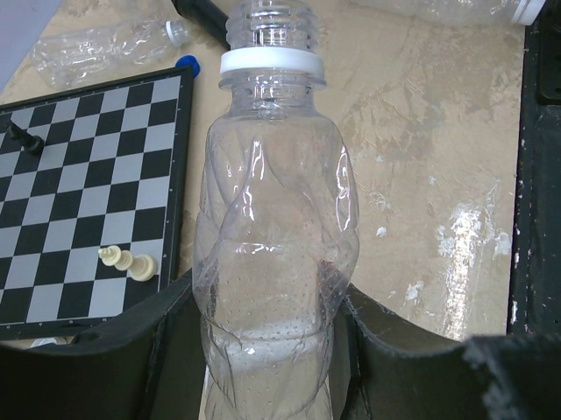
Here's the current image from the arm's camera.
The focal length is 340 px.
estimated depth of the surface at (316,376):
94 mm
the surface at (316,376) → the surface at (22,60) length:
687 mm
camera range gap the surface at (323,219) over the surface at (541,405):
61 mm
